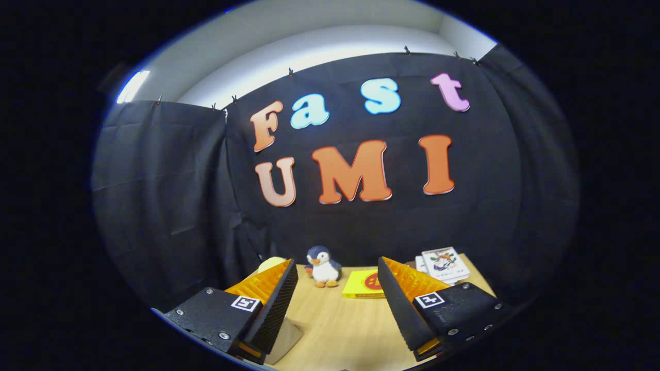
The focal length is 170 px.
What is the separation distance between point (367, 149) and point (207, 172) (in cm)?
105.0

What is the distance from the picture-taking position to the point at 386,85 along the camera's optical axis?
62.3cm

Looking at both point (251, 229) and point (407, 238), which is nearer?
point (407, 238)

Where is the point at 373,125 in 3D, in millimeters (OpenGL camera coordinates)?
(171, 344, -693)

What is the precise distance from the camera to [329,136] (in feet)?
2.55

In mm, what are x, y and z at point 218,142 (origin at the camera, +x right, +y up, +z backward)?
(-884, 436, -1015)

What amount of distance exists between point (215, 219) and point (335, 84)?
1.21 metres

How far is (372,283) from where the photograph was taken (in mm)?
537

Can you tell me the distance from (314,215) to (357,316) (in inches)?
23.82

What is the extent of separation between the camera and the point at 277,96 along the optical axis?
0.85 meters

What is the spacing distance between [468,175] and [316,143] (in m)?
0.75

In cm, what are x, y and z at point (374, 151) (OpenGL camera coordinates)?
(17.4, 20.5, -71.3)

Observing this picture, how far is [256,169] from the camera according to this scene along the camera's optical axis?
3.253 feet

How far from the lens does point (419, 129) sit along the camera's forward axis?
61.9 centimetres

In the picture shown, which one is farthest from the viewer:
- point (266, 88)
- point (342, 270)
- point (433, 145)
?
point (266, 88)

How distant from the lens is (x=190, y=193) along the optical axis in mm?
797

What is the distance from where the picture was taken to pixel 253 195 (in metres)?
1.04

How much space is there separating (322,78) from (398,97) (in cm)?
44.4

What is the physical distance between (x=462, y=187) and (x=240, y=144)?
1357mm

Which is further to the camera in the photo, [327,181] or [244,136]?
[244,136]

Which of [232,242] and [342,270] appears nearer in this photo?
[342,270]

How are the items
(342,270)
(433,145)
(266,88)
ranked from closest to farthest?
1. (433,145)
2. (342,270)
3. (266,88)

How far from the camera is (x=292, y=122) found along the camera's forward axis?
2.760ft
